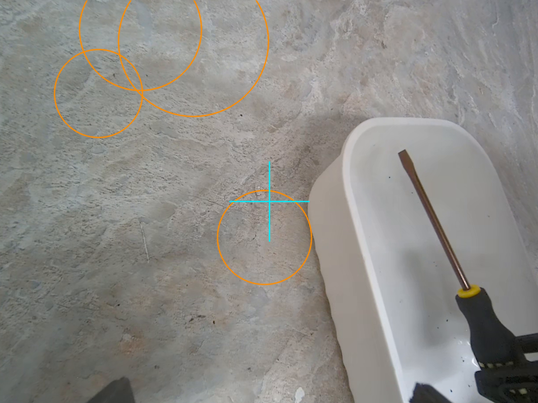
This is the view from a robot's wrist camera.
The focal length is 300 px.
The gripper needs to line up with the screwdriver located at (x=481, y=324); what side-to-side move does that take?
right 13.8 cm
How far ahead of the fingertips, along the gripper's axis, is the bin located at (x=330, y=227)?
about 11.3 cm
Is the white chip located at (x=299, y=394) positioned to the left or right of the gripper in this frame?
right
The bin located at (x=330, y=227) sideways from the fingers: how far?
right 3.4 cm
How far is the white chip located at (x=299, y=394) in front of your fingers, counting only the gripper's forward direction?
about 6.5 cm
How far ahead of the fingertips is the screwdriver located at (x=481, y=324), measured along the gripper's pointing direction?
about 8.6 cm
